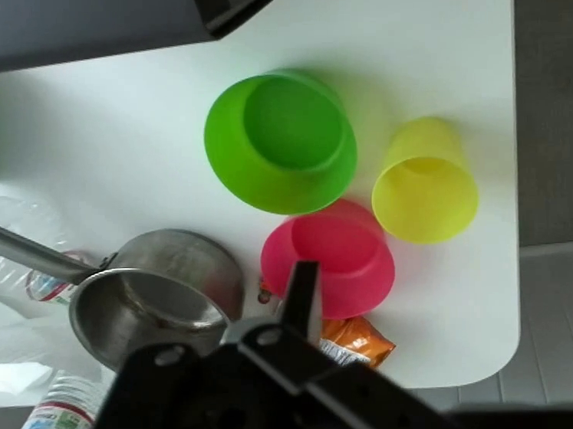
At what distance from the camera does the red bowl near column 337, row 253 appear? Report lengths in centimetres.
Roughly 52.9 centimetres.
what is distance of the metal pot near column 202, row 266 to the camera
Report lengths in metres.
Looks like 0.518 metres.
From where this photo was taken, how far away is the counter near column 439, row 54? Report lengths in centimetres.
Maybe 41.2 centimetres.
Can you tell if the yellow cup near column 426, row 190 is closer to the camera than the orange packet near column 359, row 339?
Yep.
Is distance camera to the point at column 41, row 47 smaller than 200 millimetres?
Nope.
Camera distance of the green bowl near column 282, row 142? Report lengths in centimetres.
It's roughly 48.4 centimetres from the lens.
